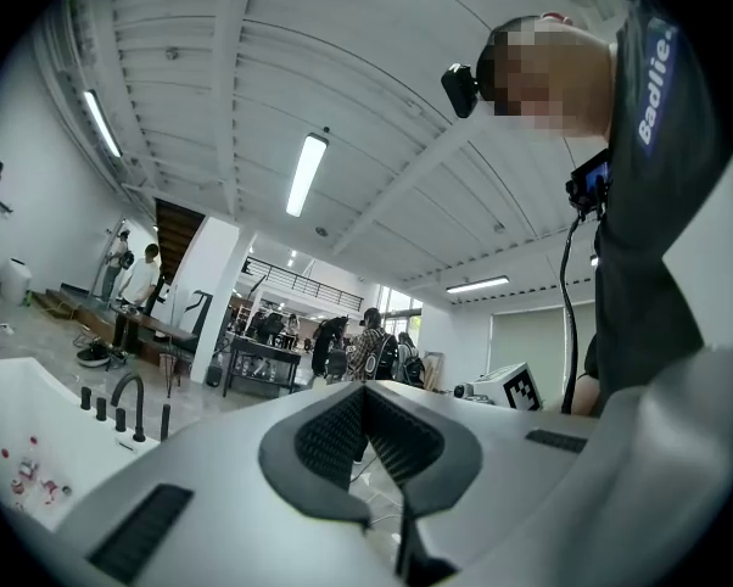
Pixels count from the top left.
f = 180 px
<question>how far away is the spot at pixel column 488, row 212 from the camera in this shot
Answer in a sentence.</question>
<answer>The spot at pixel column 488, row 212 lies at roughly 6.1 ft from the camera.</answer>
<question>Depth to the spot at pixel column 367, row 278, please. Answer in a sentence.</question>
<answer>In this image, the depth of the spot at pixel column 367, row 278 is roughly 12.8 ft.</answer>
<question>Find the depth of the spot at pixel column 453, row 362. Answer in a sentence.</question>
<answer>The distance between the camera and the spot at pixel column 453, row 362 comes out to 14.9 ft.</answer>
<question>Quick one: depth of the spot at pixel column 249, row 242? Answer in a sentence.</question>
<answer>The z-distance from the camera to the spot at pixel column 249, row 242 is 9.3 ft.</answer>
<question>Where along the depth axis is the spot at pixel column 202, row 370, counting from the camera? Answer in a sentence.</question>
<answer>The distance between the camera and the spot at pixel column 202, row 370 comes out to 6.9 ft.</answer>
